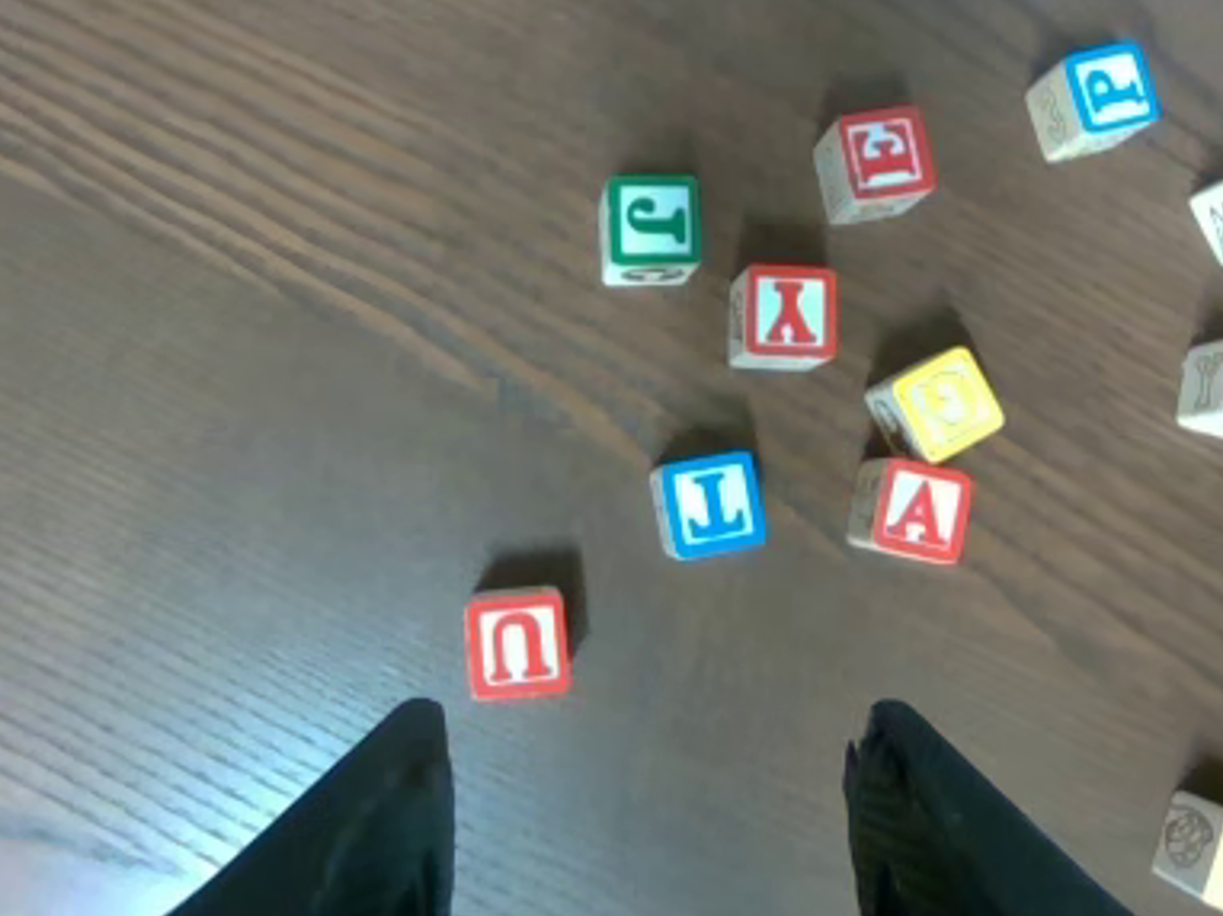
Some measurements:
gripper opening for the yellow block seen at (952,417): 0.03 m
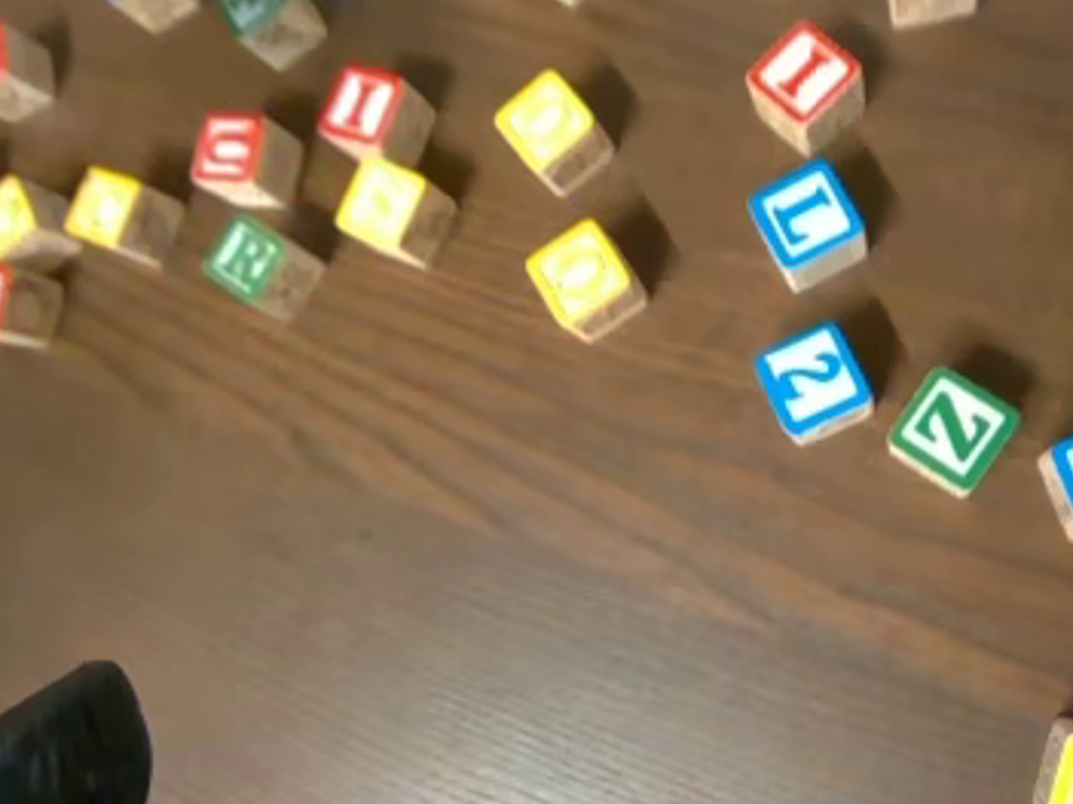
gripper opening for the green block seen at (958,426): 0.03 m
